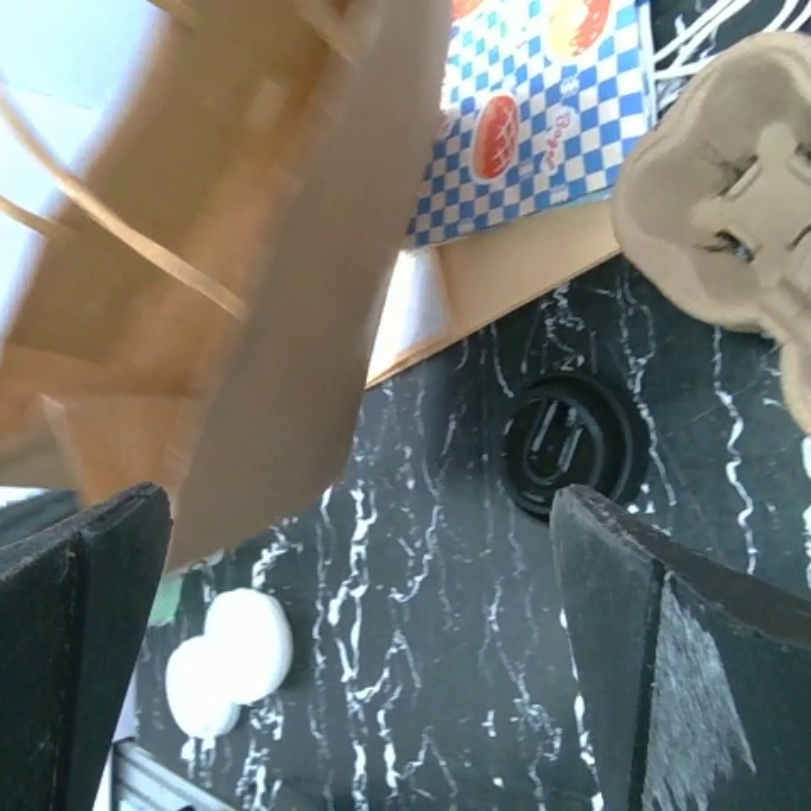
I need to line up with the black lid at (573, 435). How far sideways? Tell me briefly. -> 0.106 m to the right, roughly.
Along the approach direction, how far must the gripper still advance to reach the black lid at (573, 435)? Tell me briefly. -> It's 0.158 m.
